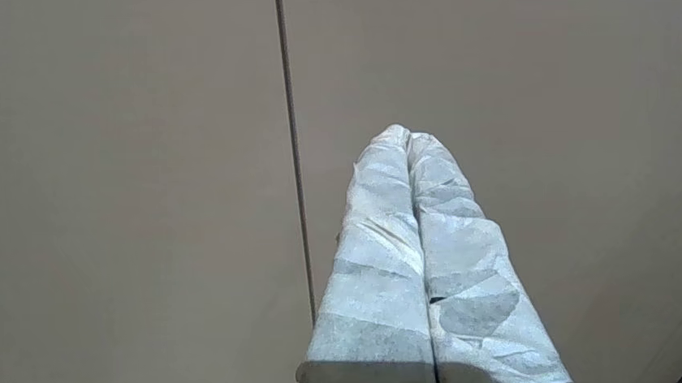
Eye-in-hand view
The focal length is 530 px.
How far away from the viewer does the spot at pixel column 264, row 27 sit?
Options: 40.1 cm | 57.0 cm
-> 40.1 cm
What's the range from the camera to the cabinet door at column 44, row 124?
Options: 43.0 cm | 20.6 cm
-> 43.0 cm
Is distance camera to the spot at pixel column 300, row 87 smaller than 30 cm?
Options: Yes | No
-> No
Could you figure out which of the spot at pixel column 196, row 142 and the spot at pixel column 113, row 32 is farther away?
Options: the spot at pixel column 196, row 142 | the spot at pixel column 113, row 32
-> the spot at pixel column 196, row 142
